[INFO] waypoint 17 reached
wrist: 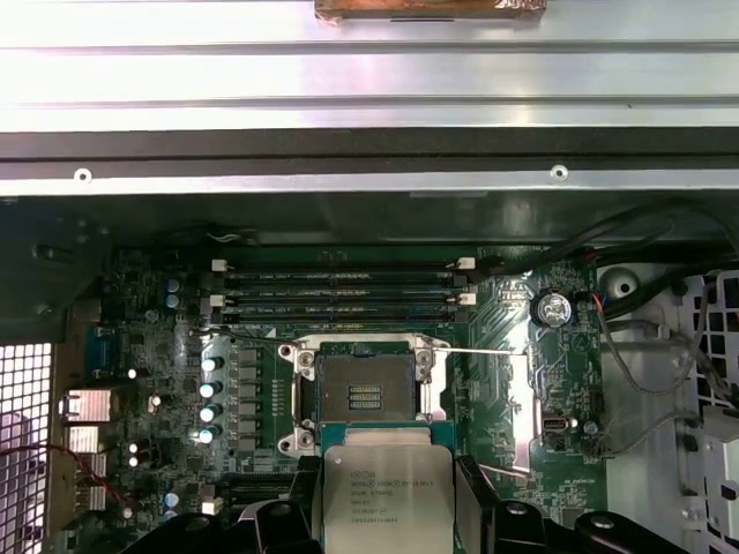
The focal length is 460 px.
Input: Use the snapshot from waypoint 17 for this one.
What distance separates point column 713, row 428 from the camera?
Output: Roughly 0.205 meters.
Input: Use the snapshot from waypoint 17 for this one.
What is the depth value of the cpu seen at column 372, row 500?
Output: Its depth is about 0.146 meters.
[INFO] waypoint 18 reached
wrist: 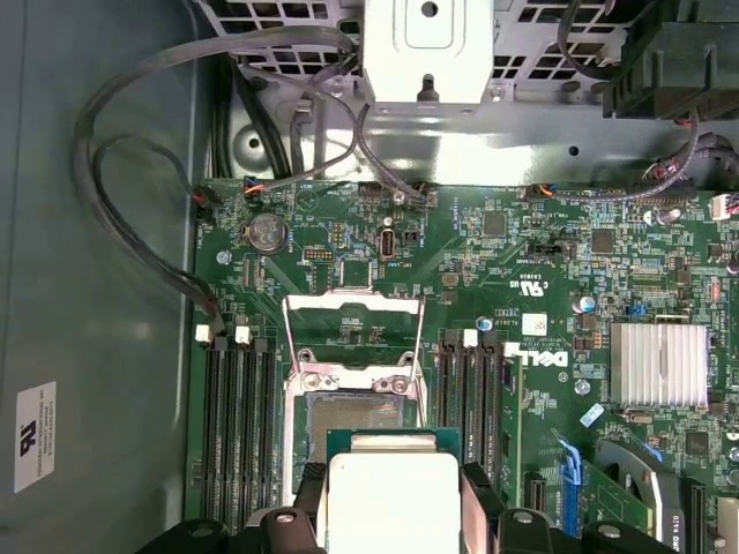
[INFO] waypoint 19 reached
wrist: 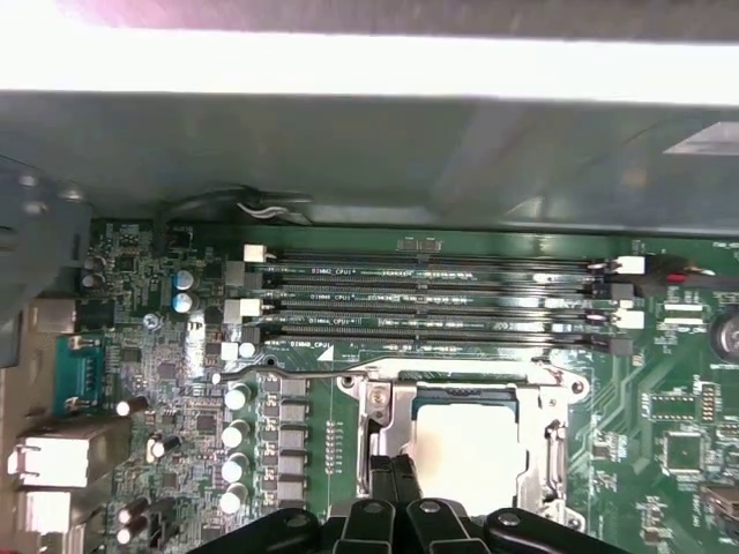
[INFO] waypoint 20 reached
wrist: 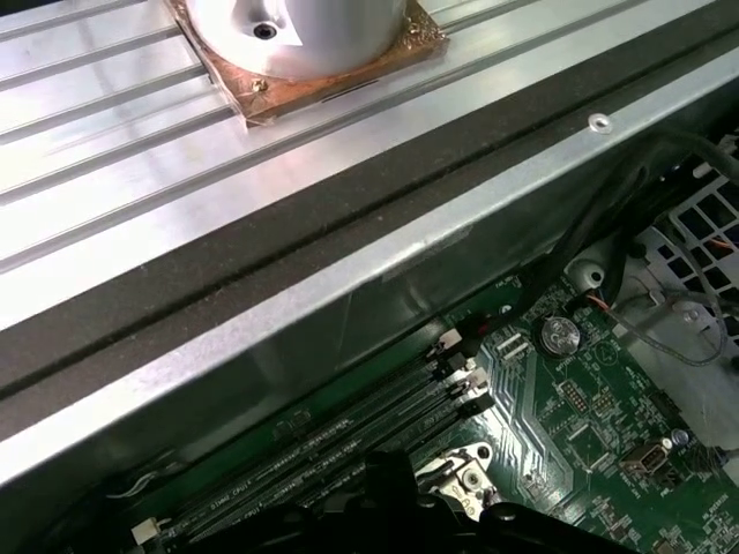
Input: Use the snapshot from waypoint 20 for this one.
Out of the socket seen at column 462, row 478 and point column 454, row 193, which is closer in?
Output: Point column 454, row 193 is closest.
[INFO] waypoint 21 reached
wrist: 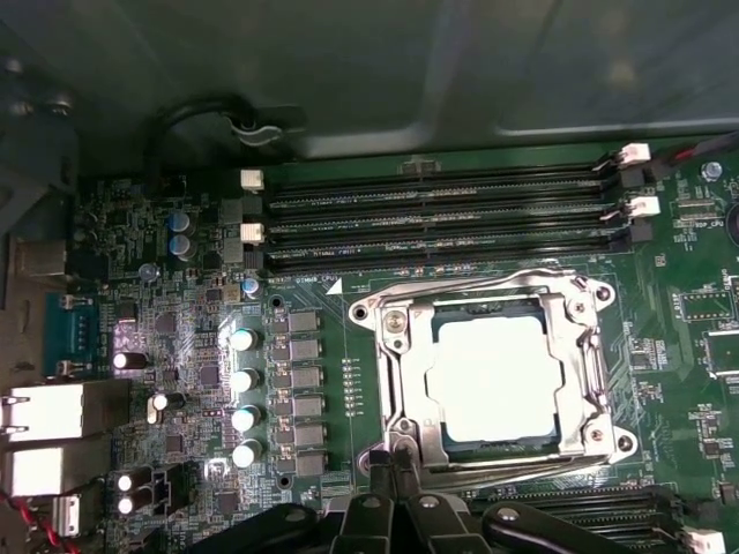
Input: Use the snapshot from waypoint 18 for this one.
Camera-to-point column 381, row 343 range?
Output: Its depth is about 0.247 meters.
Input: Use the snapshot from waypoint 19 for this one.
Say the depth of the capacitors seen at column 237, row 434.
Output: 0.180 meters, roughly.
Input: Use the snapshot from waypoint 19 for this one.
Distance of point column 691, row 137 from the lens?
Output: Approximately 0.083 meters.
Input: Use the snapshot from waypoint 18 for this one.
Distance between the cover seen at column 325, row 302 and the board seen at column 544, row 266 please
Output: My estimate is 0.125 meters.
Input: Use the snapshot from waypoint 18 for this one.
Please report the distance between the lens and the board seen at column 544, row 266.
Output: It's roughly 0.247 meters from the lens.
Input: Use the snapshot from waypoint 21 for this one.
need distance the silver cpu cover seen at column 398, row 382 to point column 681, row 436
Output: approx 0.108 meters
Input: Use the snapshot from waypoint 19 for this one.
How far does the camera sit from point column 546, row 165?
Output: I'd estimate 0.103 meters.
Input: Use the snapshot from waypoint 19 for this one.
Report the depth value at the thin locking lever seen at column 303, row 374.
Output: 0.168 meters, roughly.
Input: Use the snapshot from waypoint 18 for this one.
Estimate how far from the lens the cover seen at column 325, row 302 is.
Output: The depth is 0.200 meters.
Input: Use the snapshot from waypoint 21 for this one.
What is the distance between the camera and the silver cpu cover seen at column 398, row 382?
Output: It's about 0.168 meters away.
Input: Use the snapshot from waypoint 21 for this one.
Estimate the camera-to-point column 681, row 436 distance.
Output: About 0.169 meters.
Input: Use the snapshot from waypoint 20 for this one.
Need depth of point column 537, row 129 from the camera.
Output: The camera is 0.086 meters from point column 537, row 129.
